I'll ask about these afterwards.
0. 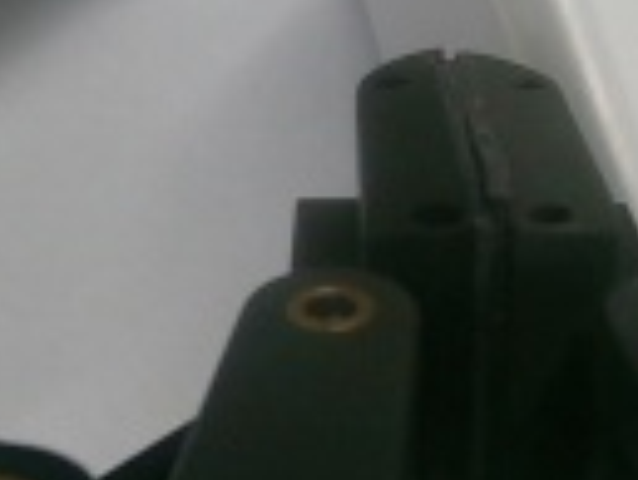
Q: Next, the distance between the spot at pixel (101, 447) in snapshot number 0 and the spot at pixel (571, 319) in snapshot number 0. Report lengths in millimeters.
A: 76
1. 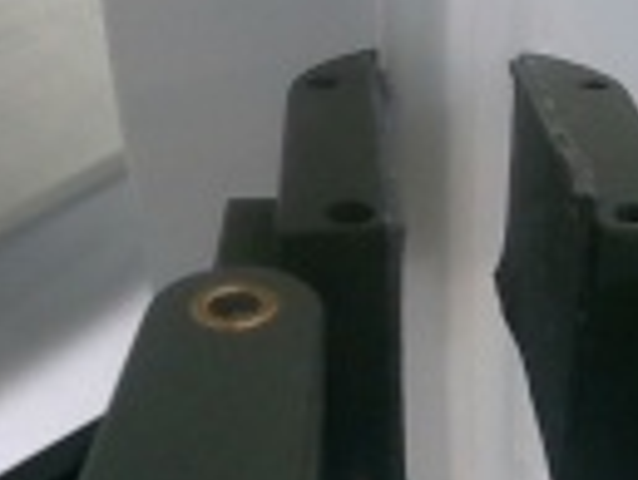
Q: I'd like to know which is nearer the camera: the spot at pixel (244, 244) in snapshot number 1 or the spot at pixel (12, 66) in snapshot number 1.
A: spot at pixel (244, 244) in snapshot number 1
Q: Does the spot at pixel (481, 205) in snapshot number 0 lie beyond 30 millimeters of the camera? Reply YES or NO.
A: YES
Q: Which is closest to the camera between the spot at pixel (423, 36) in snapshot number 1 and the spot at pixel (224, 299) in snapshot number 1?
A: spot at pixel (224, 299) in snapshot number 1
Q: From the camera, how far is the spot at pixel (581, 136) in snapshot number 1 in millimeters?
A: 90
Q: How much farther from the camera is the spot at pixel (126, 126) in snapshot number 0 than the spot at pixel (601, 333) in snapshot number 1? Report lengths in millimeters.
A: 71
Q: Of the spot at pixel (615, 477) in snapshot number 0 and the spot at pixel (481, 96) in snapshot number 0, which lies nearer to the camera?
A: spot at pixel (615, 477) in snapshot number 0
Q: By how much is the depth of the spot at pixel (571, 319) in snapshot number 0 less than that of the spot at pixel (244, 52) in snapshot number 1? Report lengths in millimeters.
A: 50
